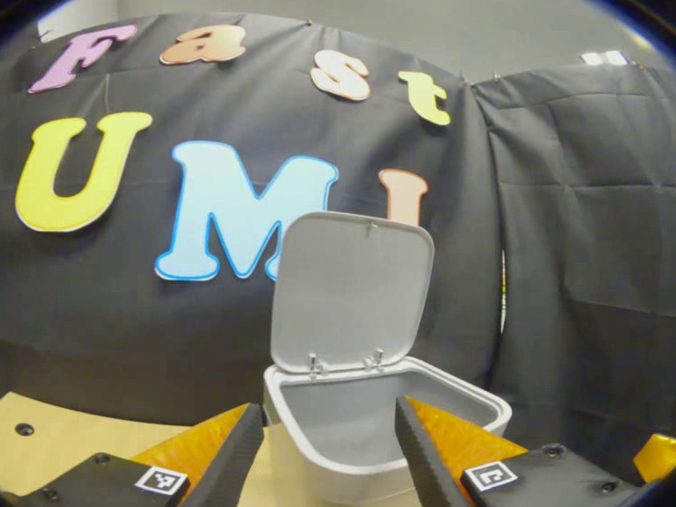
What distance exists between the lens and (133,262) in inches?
19.94

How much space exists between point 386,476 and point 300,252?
0.897 feet

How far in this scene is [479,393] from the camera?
0.263 m

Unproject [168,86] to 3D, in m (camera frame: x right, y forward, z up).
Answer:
(-0.447, 0.570, 0.538)

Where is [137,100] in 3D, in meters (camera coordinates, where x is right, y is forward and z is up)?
(-0.516, 0.532, 0.486)

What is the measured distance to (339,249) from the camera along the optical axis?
355 mm

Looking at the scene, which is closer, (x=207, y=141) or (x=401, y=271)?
(x=401, y=271)

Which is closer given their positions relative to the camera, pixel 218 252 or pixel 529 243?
pixel 218 252

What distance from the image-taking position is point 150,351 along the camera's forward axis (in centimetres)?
50.1

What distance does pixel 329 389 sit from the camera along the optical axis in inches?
13.25

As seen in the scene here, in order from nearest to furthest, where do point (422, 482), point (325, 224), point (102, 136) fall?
1. point (422, 482)
2. point (325, 224)
3. point (102, 136)

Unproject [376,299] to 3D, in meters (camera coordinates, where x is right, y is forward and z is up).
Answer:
(0.051, 0.381, -0.069)

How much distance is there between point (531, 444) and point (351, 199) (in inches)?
41.70

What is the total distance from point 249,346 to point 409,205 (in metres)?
0.642

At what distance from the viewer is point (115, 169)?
0.501m

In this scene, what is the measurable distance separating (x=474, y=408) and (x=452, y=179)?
935mm

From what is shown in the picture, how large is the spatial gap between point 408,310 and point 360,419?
0.643 ft

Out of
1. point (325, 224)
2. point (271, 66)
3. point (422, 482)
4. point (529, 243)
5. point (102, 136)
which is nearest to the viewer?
point (422, 482)

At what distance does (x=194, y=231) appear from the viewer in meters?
0.567

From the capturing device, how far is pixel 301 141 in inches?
28.46

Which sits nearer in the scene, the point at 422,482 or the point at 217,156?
the point at 422,482

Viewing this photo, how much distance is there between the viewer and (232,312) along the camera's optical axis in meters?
0.586

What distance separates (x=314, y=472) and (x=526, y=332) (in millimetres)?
935
